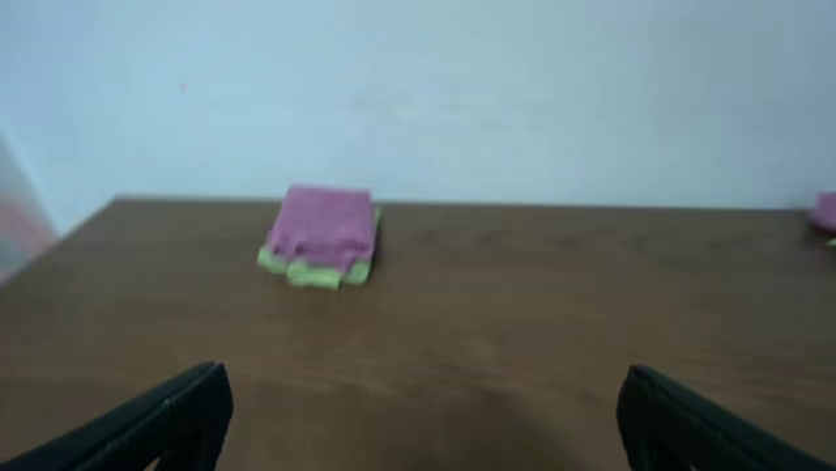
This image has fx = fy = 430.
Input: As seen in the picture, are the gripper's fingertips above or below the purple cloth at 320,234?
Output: In the picture, the gripper's fingertips are below the purple cloth at 320,234.
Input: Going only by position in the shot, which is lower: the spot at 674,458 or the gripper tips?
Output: In the shot, the spot at 674,458 appears lower than the gripper tips.
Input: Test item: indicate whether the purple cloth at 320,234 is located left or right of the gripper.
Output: The answer is left.
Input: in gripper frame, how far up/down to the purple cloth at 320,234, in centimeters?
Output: Go 14.3 centimeters down.
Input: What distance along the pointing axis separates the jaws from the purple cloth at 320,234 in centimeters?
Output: 37.2 centimeters ahead.
